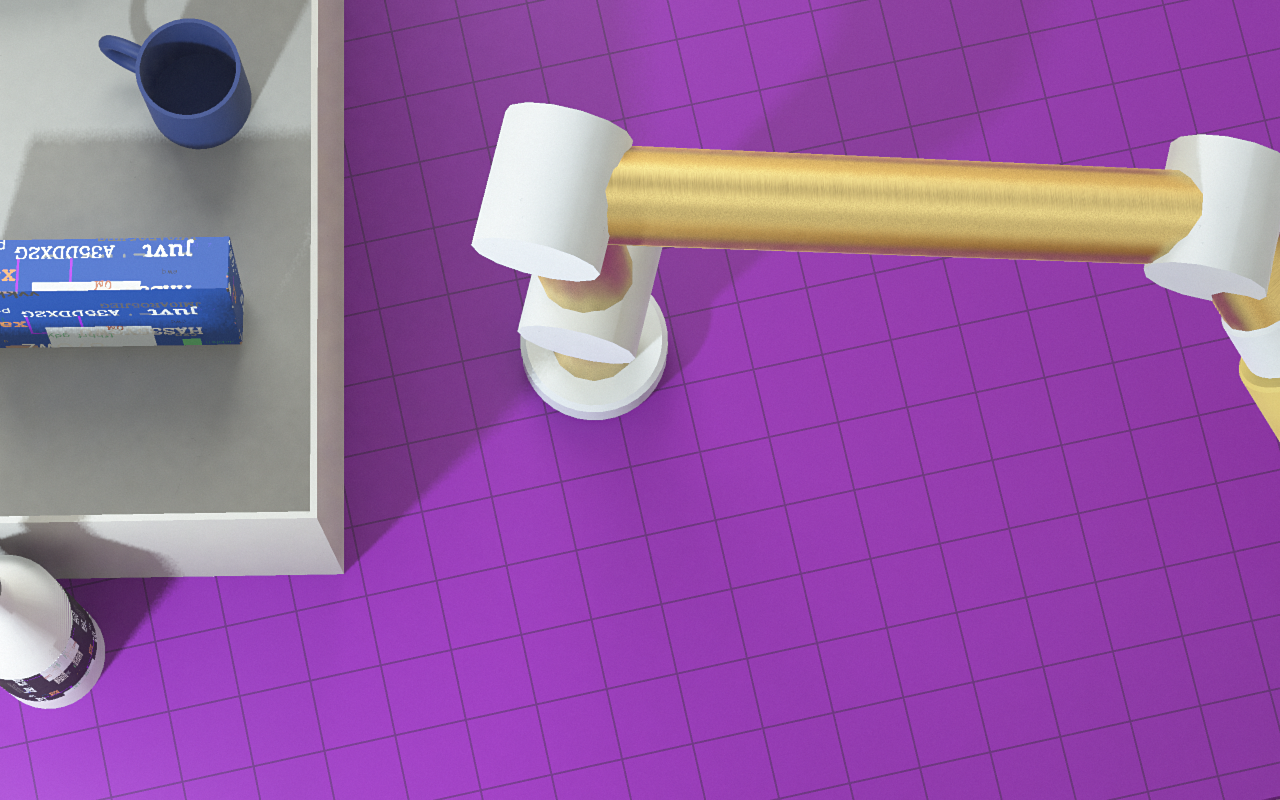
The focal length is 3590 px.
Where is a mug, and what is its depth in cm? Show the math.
Position in the image: (188, 81)
Edges: (155, 30), (233, 136)
Size in the image = √((233 − 155)² + (136 − 30)²) = 132 px
Real size ≈ 9.4 cm
Distance from the camera = focal length × real size ÷ size in the image = 3590 × 9.4 ÷ 132 = 255.7 cm
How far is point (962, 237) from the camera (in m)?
2.19
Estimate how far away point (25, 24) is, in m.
2.57
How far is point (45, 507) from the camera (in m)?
2.50
